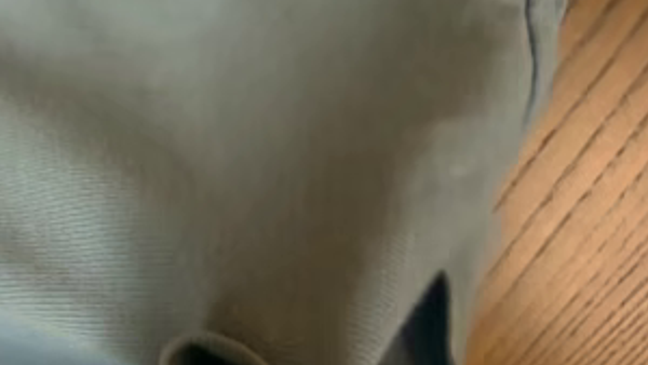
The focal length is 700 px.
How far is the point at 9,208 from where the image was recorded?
179 millimetres

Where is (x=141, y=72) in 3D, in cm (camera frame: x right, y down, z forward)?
(-4.4, -2.6, 16.9)

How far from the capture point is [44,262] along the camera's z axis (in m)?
0.183

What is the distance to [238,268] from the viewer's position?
7.09 inches

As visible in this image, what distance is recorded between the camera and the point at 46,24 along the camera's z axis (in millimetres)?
166

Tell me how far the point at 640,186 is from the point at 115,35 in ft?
0.523

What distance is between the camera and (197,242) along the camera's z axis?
180mm

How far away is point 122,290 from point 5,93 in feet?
0.190

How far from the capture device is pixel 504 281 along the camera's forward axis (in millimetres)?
230

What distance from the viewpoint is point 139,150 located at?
173mm

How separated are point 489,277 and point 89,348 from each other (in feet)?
0.413

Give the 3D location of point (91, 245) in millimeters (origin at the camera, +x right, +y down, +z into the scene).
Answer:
(-61, 16, 180)

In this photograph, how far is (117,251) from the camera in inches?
7.11

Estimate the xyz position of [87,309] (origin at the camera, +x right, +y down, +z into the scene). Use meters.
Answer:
(-0.065, 0.035, 0.188)

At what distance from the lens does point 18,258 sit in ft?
0.602

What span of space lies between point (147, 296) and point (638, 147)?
0.150 meters
